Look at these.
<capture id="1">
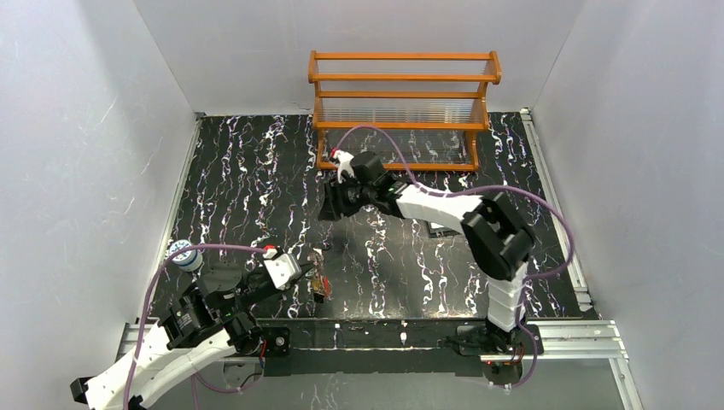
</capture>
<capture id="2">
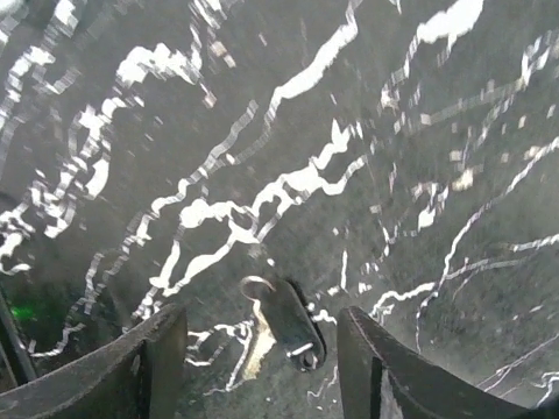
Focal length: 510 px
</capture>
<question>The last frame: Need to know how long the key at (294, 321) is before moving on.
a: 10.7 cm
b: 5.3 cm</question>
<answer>b</answer>
